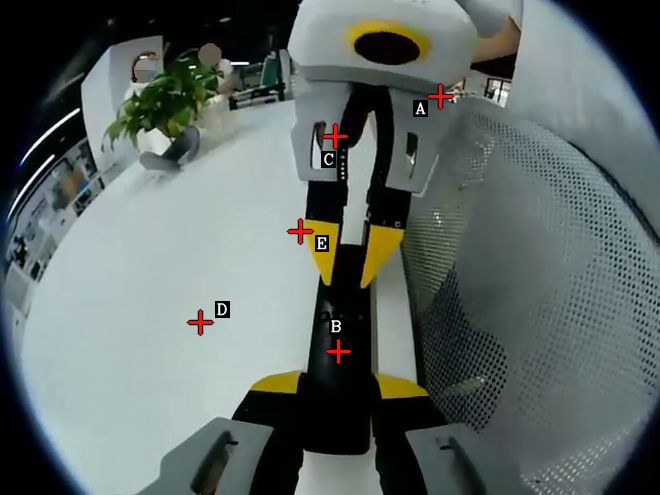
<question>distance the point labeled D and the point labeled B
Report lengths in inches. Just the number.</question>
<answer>4.6</answer>
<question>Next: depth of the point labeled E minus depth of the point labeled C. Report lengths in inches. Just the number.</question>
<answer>4.4</answer>
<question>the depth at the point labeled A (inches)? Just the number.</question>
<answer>3.1</answer>
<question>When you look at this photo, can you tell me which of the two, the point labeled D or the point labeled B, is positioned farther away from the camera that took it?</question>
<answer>point labeled D</answer>
